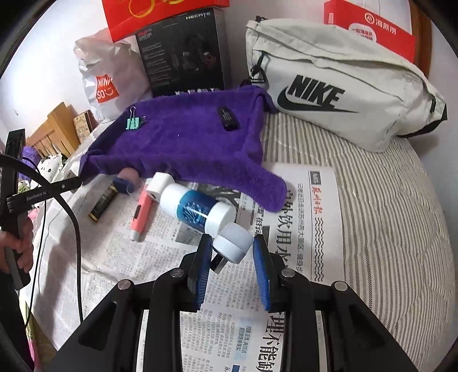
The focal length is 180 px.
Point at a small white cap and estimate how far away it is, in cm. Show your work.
Pixel: (234, 240)
Endpoints: (223, 256), (243, 228)
Size in pixels = √((243 - 223)² + (256 - 228)²) = 34 px
Real size ≈ 2.2 cm
Depth = focal length · real size / size in pixels = 180 · 2.2 / 34 = 11.6 cm
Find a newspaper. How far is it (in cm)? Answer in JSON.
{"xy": [231, 335], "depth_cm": 11.5}
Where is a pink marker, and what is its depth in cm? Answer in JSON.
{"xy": [139, 221], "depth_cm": 18.3}
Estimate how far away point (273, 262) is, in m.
0.08
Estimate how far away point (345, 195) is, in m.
0.19
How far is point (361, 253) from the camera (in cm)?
14.3
